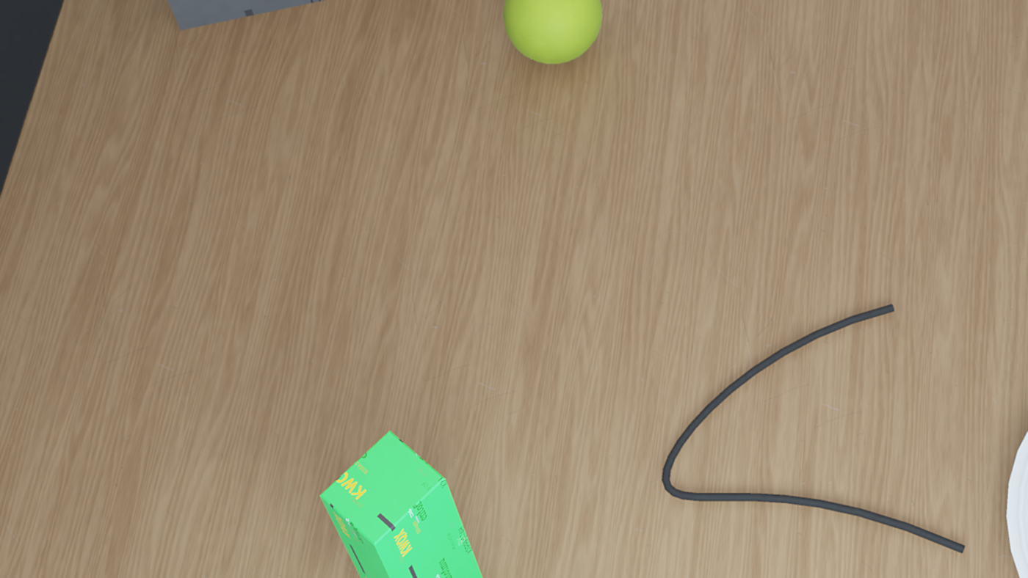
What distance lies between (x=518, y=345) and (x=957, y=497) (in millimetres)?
273

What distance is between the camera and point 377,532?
0.961 metres

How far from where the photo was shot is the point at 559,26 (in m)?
1.288

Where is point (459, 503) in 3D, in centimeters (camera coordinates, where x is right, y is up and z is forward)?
(-3.2, -12.4, 117.5)

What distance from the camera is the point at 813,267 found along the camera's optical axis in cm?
122.5

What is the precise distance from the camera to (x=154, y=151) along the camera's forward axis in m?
1.341

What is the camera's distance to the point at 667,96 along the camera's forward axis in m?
1.307

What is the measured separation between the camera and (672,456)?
3.827ft

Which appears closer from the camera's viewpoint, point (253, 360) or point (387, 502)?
point (387, 502)

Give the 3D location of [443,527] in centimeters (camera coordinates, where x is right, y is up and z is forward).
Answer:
(-3.5, -11.7, 100.1)

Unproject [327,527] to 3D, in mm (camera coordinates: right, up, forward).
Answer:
(-108, -138, 1178)

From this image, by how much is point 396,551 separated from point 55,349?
0.381m

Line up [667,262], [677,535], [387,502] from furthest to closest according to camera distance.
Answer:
1. [667,262]
2. [677,535]
3. [387,502]

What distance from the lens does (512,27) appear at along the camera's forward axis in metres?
1.302

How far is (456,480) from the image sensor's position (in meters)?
1.183

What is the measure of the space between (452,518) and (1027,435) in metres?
0.340

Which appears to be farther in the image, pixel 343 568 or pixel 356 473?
pixel 343 568

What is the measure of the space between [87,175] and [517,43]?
0.970ft

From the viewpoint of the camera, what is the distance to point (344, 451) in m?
1.203

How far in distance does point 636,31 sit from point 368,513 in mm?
486

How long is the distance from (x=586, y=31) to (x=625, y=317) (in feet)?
0.646

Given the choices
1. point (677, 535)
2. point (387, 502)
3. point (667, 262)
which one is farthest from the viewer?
point (667, 262)

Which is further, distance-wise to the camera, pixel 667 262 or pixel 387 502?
pixel 667 262
